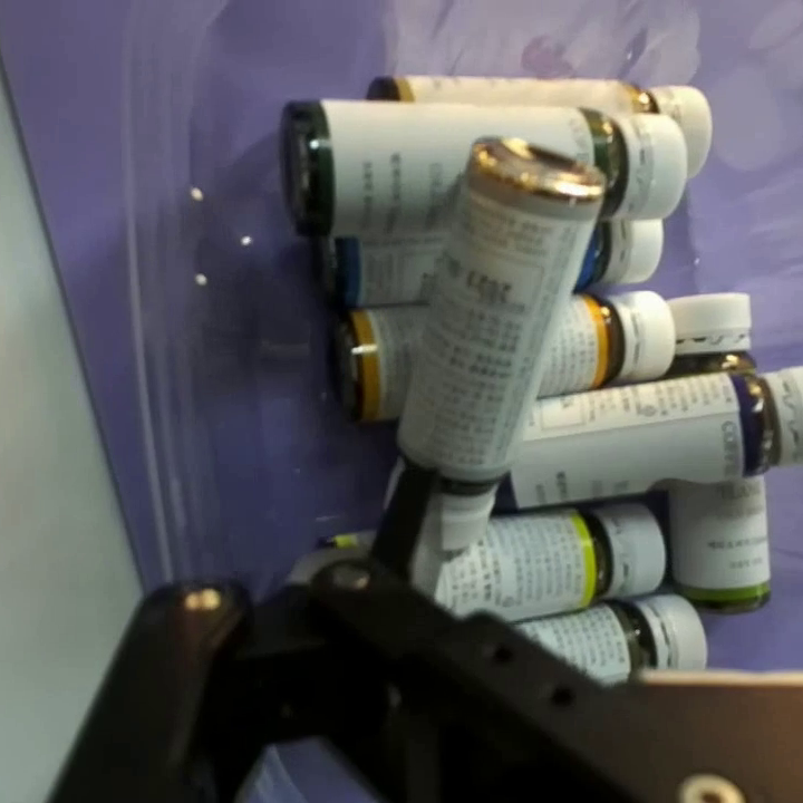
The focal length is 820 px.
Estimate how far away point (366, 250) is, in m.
0.156
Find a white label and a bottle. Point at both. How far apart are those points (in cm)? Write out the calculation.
White label: pixel (617, 438), depth ≈ 17.1 cm
Bottle: pixel (374, 154), depth ≈ 14.0 cm
Offset in the image plane ≈ 6.8 cm
Depth offset = 17.1 − 14.0 = 3.1 cm
Straight-line distance = √(offset in the image plane² + depth offset²) = √(6.8² + 3.1²) = 7.5 cm
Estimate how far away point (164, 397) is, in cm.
17.2
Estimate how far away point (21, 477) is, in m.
0.164
